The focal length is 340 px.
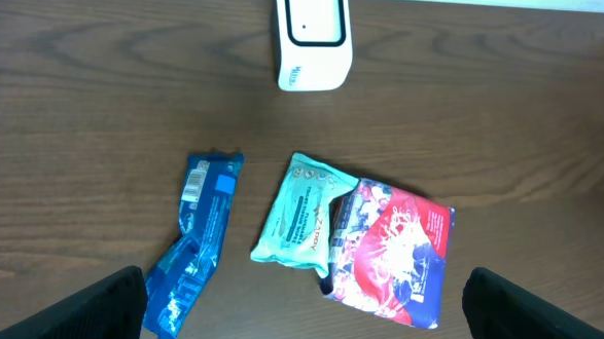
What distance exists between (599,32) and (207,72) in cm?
74.8

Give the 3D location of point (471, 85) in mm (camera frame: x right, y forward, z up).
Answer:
(263, 513, 130)

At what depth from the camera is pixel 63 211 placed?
1.085 ft

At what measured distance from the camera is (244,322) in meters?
0.337

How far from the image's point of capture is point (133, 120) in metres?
0.375

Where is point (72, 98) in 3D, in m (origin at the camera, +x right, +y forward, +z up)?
(-0.254, 0.368, 0.079)

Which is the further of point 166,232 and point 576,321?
point 166,232

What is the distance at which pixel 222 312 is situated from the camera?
0.335 m

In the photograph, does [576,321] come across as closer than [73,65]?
Yes

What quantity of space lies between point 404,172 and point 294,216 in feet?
0.570

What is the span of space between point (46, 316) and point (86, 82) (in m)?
0.389

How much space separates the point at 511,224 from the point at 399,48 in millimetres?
297

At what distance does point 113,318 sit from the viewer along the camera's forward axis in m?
0.081

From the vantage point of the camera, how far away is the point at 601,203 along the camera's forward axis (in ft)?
1.638

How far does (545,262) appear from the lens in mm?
443

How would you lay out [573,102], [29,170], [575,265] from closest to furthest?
[29,170]
[575,265]
[573,102]

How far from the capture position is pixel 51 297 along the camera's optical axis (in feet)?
1.006

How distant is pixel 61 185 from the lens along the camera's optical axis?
33.8cm

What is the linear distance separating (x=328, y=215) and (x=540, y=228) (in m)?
0.316

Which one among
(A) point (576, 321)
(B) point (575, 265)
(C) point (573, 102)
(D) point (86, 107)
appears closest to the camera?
(A) point (576, 321)

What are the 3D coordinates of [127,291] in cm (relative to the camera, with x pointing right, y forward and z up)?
(-4.5, 8.6, -3.2)

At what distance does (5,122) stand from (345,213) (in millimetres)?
364

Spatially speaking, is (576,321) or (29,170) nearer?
(576,321)
